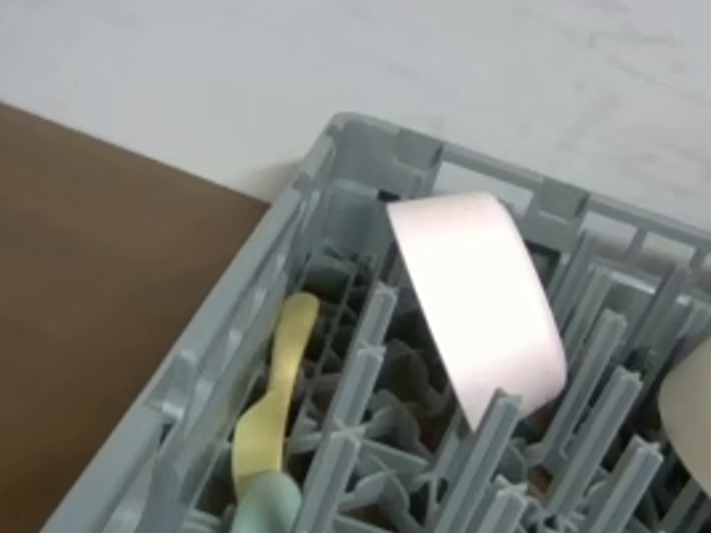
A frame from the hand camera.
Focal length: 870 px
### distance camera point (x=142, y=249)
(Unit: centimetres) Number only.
52.6

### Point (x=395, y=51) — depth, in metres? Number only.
0.589

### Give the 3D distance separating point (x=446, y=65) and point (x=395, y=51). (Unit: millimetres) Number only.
35

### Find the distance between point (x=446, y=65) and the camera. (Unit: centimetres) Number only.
58.5

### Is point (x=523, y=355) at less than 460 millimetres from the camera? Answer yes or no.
yes

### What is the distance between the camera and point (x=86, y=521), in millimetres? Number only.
190

